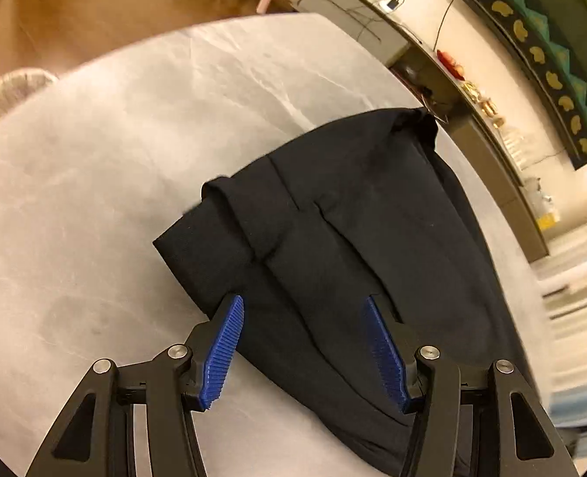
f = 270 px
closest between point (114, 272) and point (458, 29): Point (114, 272)
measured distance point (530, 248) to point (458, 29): 157 centimetres
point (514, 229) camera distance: 140 centimetres
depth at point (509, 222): 139 centimetres
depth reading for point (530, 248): 140 centimetres
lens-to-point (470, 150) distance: 125 centimetres
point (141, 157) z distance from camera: 17 centimetres
